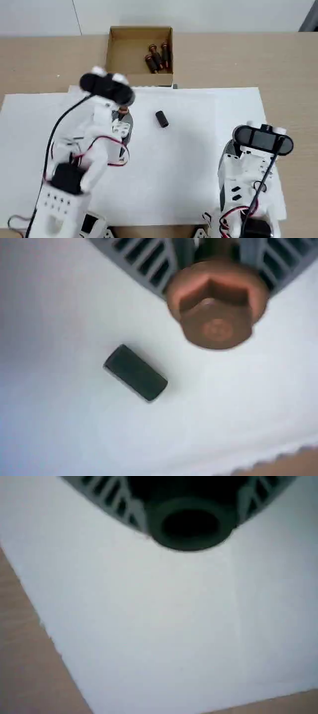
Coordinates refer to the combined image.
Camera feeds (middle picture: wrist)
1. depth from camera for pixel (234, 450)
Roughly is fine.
Pixel (234, 450) lies at roughly 24 centimetres from the camera.
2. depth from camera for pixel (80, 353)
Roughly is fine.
Pixel (80, 353) lies at roughly 27 centimetres from the camera.
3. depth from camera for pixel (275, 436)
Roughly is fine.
Pixel (275, 436) lies at roughly 24 centimetres from the camera.
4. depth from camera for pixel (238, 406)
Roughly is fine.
Pixel (238, 406) lies at roughly 25 centimetres from the camera.
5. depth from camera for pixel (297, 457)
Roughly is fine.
Pixel (297, 457) lies at roughly 23 centimetres from the camera.
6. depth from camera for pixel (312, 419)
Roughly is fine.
Pixel (312, 419) lies at roughly 25 centimetres from the camera.
